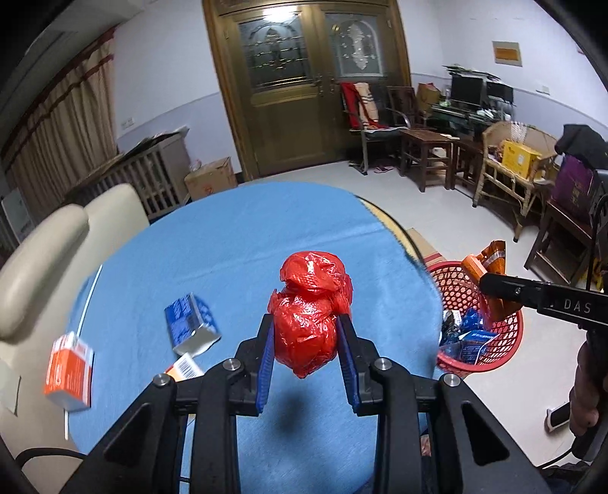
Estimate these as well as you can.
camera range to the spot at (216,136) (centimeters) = 223.3
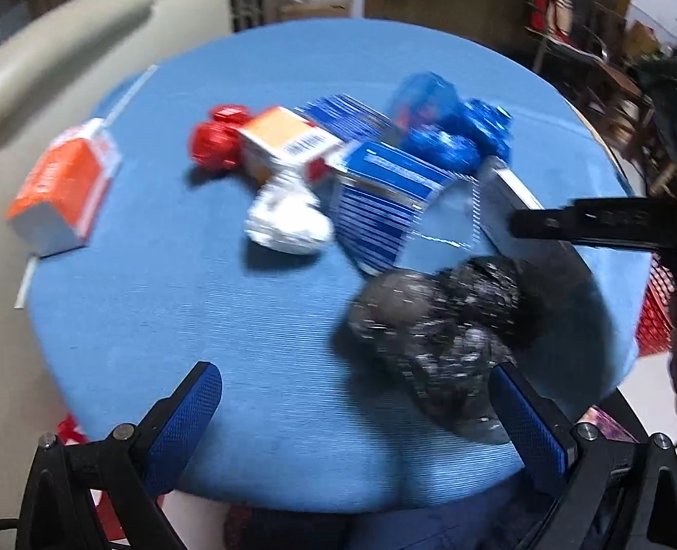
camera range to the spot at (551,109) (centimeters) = 35.5
